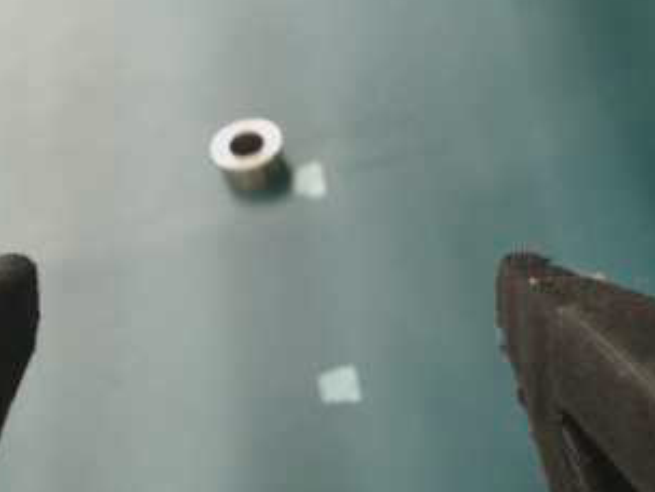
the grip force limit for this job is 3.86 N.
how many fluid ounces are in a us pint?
there are 16 us fluid ounces in a us pint.
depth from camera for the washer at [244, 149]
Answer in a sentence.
The photo places the washer at [244, 149] at a depth of 504 mm.
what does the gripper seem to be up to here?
it seems to be lining up with its jaws open to pick up a small part from the surface.
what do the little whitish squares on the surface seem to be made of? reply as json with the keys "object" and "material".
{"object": "little whitish squares", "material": "paper or tape"}
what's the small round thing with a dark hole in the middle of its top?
it looks like a short metal bushing or spacer with a pale rim.
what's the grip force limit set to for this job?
the grip force limit is set to 3.86 N.
